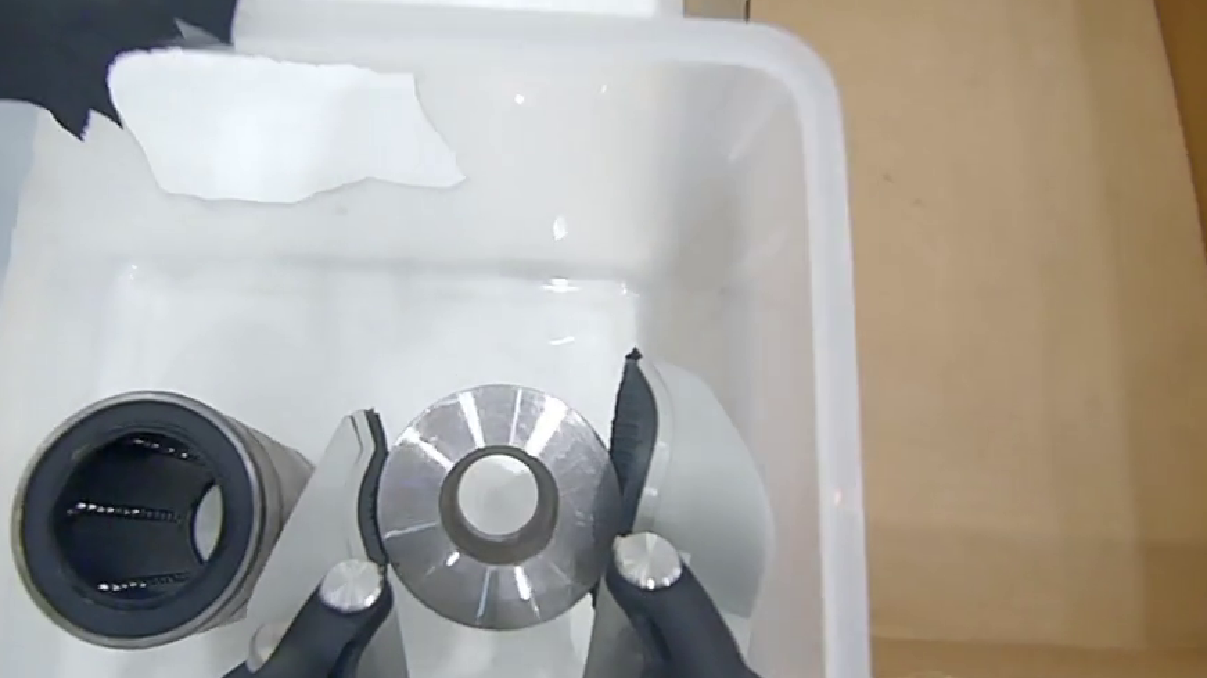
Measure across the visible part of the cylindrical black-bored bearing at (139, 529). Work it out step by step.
True size ≈ 5.0 cm
Endpoints: (84, 639), (202, 405)
Size in the image = √((202 - 84)² + (639 - 405)²) = 262 px
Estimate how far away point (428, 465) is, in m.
0.11
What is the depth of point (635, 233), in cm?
19.2
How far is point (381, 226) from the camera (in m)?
0.19
